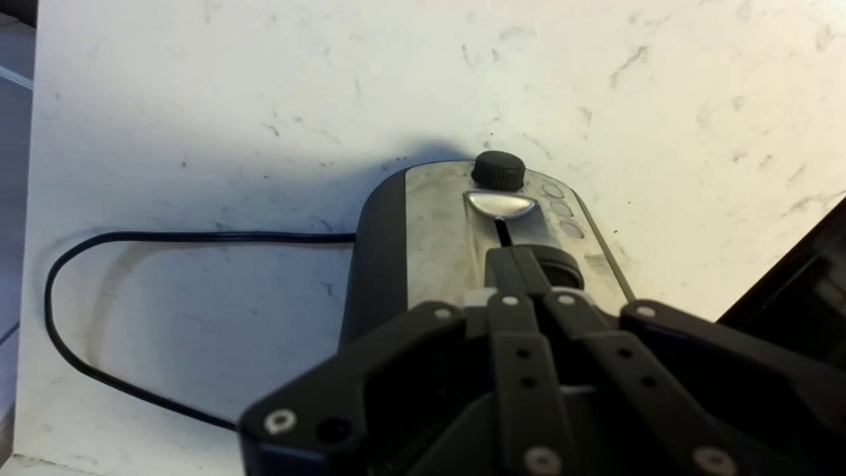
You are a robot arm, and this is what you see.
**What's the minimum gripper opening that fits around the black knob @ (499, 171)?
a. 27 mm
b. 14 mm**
a

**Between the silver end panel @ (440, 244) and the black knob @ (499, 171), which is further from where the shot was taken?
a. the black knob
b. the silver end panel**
a

